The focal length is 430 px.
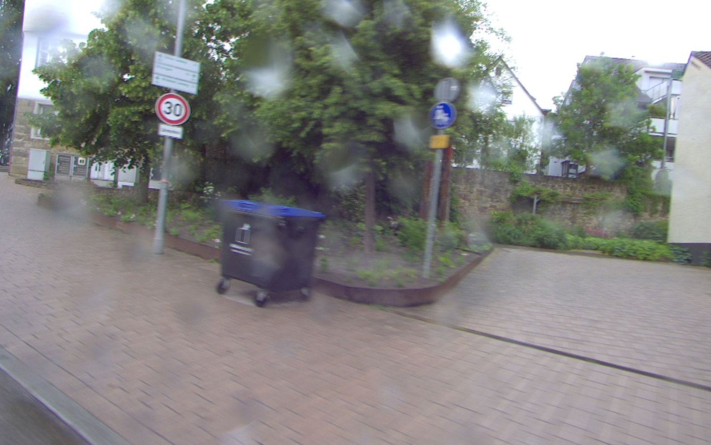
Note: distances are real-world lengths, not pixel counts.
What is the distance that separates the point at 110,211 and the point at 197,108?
3.82 meters

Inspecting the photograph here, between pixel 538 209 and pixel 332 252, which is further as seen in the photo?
pixel 538 209

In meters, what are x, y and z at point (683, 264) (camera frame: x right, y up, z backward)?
(11.21, -1.39, -14.23)

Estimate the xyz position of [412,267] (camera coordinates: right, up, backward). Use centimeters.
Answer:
(111, -84, -829)

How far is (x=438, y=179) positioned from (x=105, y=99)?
522 inches

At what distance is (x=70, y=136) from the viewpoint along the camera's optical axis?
525 inches

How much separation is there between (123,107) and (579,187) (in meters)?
26.7

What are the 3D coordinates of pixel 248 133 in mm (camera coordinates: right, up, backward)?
(-2784, 2225, -11341)

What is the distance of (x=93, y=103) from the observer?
40.3 feet

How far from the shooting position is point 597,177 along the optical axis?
30552mm

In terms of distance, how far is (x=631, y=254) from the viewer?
15.9m

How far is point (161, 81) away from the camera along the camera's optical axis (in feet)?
28.1

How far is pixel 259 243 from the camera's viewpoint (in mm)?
5713

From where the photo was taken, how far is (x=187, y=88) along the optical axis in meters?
8.76

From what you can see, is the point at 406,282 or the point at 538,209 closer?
the point at 406,282

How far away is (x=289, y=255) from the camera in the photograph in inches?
223

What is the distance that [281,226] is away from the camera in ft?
18.2

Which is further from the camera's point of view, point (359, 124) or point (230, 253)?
point (359, 124)

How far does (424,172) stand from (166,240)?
7.60 m

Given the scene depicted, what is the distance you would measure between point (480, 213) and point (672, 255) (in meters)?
14.1

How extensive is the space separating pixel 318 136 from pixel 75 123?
8689mm

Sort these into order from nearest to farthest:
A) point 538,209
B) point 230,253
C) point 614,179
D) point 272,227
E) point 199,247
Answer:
point 272,227 → point 230,253 → point 199,247 → point 538,209 → point 614,179

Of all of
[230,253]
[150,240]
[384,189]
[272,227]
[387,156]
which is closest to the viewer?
[272,227]
